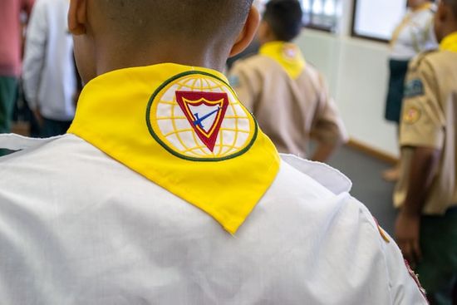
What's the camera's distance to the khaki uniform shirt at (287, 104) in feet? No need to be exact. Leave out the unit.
9
